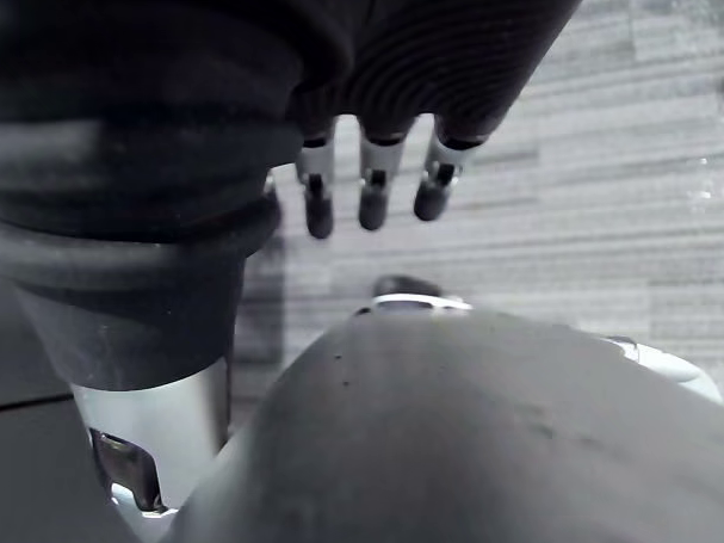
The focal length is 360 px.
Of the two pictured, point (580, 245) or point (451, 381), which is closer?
point (451, 381)

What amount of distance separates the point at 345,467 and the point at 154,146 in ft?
0.237

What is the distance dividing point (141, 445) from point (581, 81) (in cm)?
68.4

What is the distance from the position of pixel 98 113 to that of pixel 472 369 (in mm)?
118

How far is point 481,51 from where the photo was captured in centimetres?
7.9

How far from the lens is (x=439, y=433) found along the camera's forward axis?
0.091m

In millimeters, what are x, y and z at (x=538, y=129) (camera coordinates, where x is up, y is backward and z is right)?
(215, -559, 267)

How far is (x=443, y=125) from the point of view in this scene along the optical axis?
12.0cm

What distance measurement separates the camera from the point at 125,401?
0.071 meters

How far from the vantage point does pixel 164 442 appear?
0.082 m

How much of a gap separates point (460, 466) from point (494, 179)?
553 millimetres

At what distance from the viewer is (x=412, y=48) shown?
73mm

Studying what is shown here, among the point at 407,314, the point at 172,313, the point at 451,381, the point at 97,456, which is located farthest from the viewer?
the point at 407,314

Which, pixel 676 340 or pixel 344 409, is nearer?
pixel 344 409

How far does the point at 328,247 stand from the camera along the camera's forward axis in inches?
24.37

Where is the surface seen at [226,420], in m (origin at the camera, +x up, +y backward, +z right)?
(-0.044, -0.103, -0.040)

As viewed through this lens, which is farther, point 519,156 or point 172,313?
point 519,156

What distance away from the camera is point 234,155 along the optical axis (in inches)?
2.44

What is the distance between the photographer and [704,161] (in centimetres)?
51.1

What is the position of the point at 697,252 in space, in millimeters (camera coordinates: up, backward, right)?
(26, -508, 464)

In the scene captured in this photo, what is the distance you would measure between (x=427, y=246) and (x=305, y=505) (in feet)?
1.750

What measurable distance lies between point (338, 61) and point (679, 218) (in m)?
0.633

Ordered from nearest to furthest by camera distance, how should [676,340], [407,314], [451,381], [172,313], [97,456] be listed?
[172,313] → [97,456] → [451,381] → [407,314] → [676,340]
